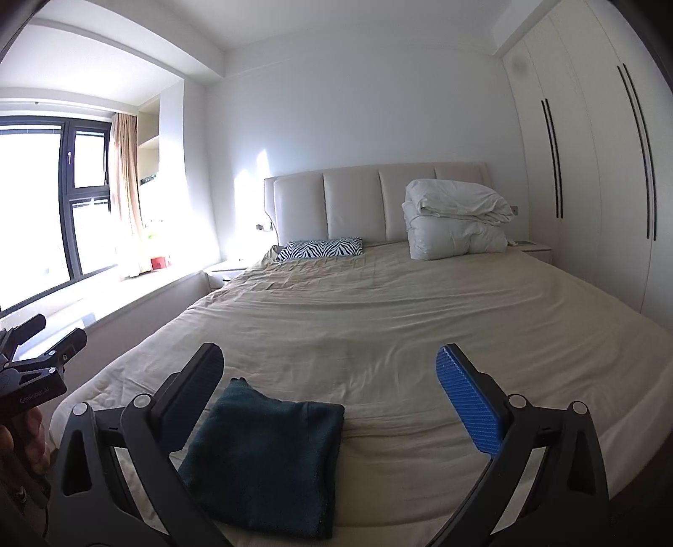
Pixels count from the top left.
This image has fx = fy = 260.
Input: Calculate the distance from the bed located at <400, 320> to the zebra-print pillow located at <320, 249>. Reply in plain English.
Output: The bed located at <400, 320> and the zebra-print pillow located at <320, 249> are 1178 millimetres apart.
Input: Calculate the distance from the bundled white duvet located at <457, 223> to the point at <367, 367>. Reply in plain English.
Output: The bundled white duvet located at <457, 223> and the point at <367, 367> are 977 millimetres apart.
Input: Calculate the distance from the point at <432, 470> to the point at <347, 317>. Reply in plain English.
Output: The point at <432, 470> and the point at <347, 317> are 561 millimetres apart.
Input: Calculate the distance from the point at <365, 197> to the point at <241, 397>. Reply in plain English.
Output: The point at <365, 197> and the point at <241, 397> are 1734 millimetres apart.
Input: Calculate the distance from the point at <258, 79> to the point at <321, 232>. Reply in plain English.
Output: The point at <258, 79> and the point at <321, 232> are 1647 millimetres apart.
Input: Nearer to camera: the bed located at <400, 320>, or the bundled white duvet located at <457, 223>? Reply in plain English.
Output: Checking the bed located at <400, 320> against the bundled white duvet located at <457, 223>, the one with less depth is the bed.
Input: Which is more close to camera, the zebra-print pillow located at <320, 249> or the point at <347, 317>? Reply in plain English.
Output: Looking at the zebra-print pillow located at <320, 249> and the point at <347, 317>, what sits nearer the lens is the point at <347, 317>.
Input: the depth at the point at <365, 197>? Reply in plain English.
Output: The distance from the camera to the point at <365, 197> is 1914 millimetres.
